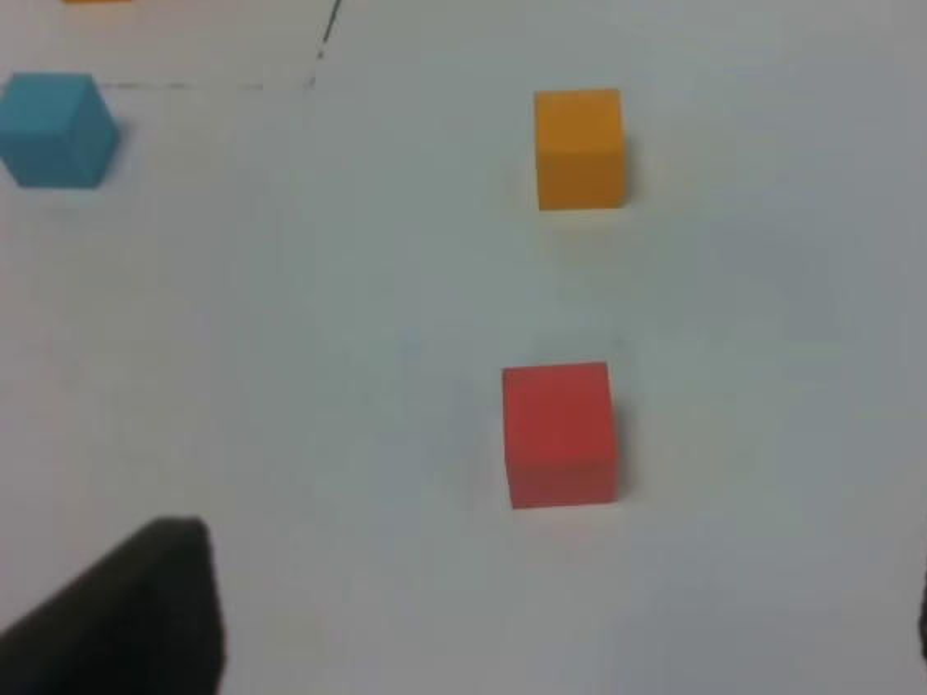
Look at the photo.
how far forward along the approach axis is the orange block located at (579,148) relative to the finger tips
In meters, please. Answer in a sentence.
The remaining forward travel before the fingers are even with the orange block located at (579,148) is 0.321 m.

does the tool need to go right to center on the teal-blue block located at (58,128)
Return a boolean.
False

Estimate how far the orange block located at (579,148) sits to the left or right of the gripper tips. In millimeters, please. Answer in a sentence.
Laterally, the orange block located at (579,148) lies away from the gripper tips by 29 mm to the right.

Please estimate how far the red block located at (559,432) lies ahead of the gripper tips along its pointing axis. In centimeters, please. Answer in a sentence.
Moving straight along its axis, the tool tip reaches the level of the red block located at (559,432) after 20.2 cm.

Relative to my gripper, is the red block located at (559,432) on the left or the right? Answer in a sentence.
To reach the red block located at (559,432), the hand has to go right.

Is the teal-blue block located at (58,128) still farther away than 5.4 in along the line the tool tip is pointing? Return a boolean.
True

